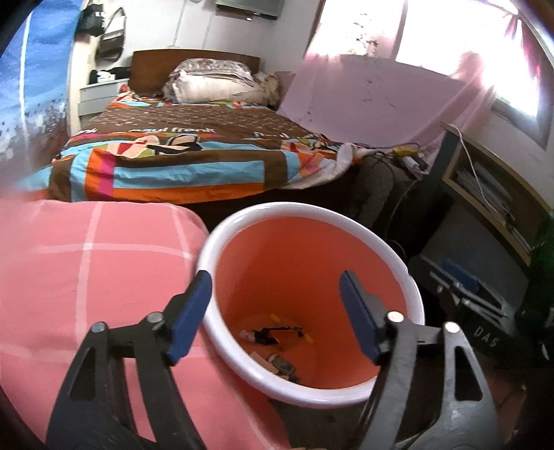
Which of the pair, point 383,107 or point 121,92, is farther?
point 121,92

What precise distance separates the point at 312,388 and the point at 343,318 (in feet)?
0.845

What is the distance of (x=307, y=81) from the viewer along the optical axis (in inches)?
51.72

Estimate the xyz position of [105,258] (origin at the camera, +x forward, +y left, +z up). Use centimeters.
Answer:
(14.0, 14.5, -3.2)

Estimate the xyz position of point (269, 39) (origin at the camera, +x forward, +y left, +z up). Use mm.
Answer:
(1780, 41, 2080)

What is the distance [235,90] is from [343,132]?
1063mm

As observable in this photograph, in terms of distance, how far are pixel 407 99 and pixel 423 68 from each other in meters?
0.201

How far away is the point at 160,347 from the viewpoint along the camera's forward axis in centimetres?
5.8

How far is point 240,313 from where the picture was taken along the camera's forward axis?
0.398 m

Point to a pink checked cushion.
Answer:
(87,269)

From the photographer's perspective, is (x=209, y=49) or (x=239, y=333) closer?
(x=239, y=333)

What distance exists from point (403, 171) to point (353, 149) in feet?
0.665

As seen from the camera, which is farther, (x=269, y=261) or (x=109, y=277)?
(x=269, y=261)

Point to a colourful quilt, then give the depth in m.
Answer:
(179, 159), 0.478 m

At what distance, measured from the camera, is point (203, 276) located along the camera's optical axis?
10.4cm

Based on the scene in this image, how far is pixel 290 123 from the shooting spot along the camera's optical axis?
1253 millimetres

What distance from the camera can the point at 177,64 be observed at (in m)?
1.546

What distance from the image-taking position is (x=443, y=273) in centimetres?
11.4

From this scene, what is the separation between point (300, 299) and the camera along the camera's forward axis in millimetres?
416
